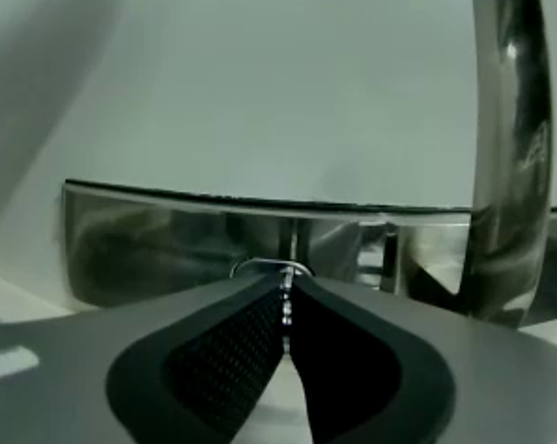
(1) Is the surface at (79,176) nearer the camera than the surface at (395,107), or is it the reverse?
Solution: the surface at (395,107)
(2) Who's farther from the camera here, the surface at (185,258) or the surface at (111,366)?
Solution: the surface at (185,258)
(3) For this image, determine the depth of the surface at (503,273). (in millimeters)
Solution: approx. 71 millimeters
(4) What's the 3D distance the surface at (503,273) to the surface at (185,258)? (in millimeters)
Solution: approx. 131 millimeters
